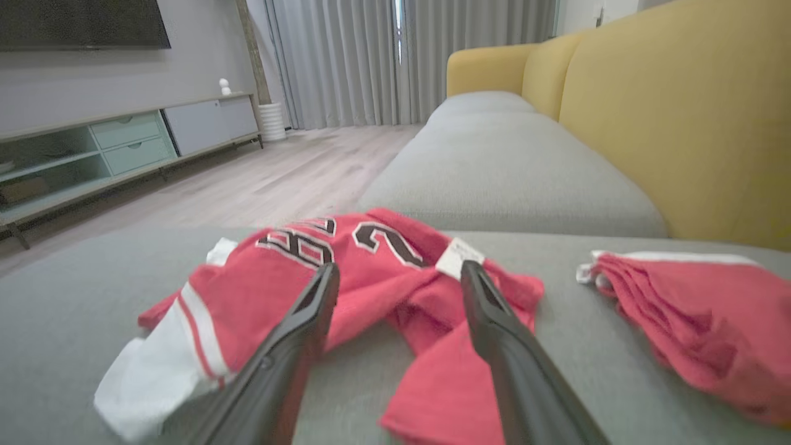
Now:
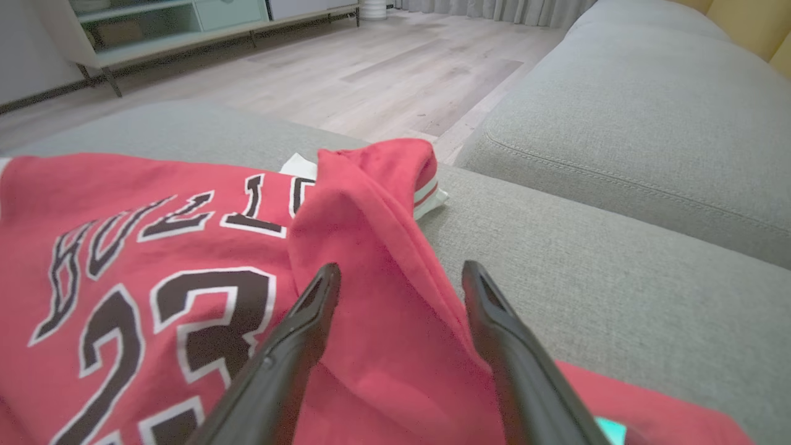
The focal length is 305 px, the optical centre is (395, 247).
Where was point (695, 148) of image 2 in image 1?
[484, 184]
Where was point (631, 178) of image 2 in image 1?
[451, 211]
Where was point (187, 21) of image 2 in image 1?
[95, 170]
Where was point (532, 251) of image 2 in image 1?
hidden
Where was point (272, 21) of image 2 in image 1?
[180, 156]
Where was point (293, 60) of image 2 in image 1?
[206, 185]
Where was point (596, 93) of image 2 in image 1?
[426, 166]
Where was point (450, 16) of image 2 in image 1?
[341, 128]
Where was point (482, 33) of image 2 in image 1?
[369, 136]
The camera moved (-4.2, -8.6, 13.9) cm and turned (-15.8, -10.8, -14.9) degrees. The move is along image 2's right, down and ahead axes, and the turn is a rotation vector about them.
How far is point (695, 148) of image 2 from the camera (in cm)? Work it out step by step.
Same point in image 1: (484, 184)
Lens distortion: too large to triangulate
Estimated depth ≈ 34.6 cm
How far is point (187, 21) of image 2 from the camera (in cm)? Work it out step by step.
Same point in image 1: (95, 170)
Lens distortion: too large to triangulate
Estimated depth ≈ 157.8 cm
